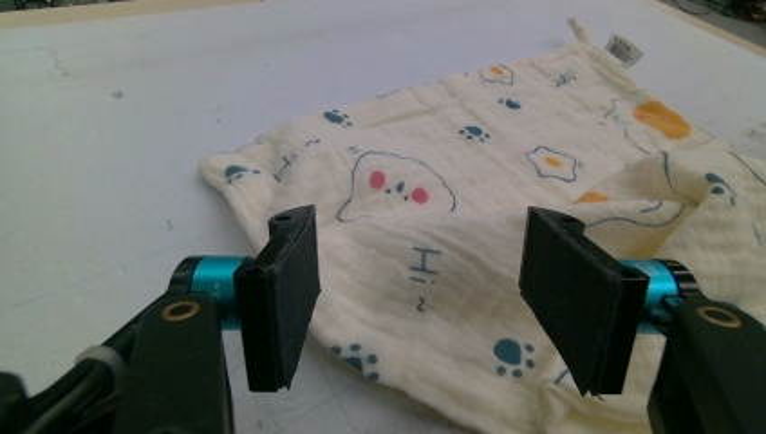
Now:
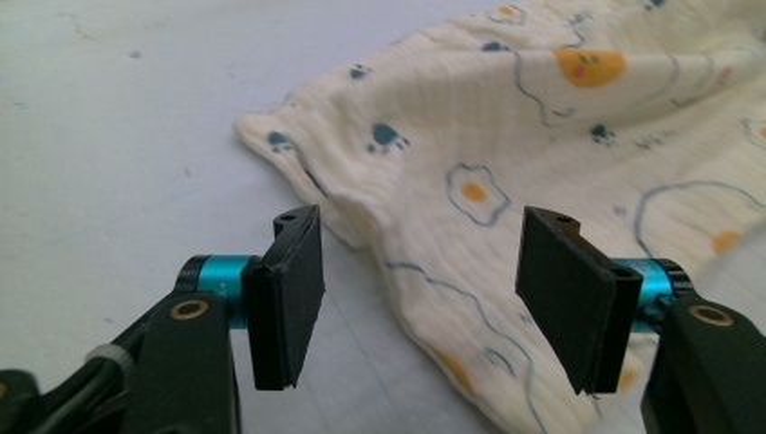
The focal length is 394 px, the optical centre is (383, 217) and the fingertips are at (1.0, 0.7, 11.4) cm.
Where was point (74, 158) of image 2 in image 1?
[48, 207]
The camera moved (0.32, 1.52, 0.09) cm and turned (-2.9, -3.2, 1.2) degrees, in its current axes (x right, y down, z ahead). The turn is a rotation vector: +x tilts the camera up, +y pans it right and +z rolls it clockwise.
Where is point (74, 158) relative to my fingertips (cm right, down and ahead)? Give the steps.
Same point in image 1: (48, 207)
Lens distortion: small
Corrected for the turn = (48, 207) rotated by (2.9, 3.2, -1.2) degrees = (83, 194)
Parallax in y = 194 - 158 = 36 px
Pixels from centre = 194 - 217 = -23 px
Depth = (focal length * move down - pixels from centre * move ahead) / parallax = (394 * 1.52 - (-23) * 0.09) / 36 = (598.88 - (-2.07)) / 36 = 600.95 / 36 = 16.7 cm
Right of the camera = (x - centre x) * depth / focal length = (74 - 383) * 16.7 / 394 = -13.1 cm
Down from the camera = (y - centre y) * depth / focal length = (158 - 217) * 16.7 / 394 = -2.5 cm
From the fingertips = (right, down, depth) - fingertips = (-13.1, -2.5, 16.7) - (1.0, 0.7, 11.4) = (-14.1, -3.2, 5.3) cm
Between the fingers? no
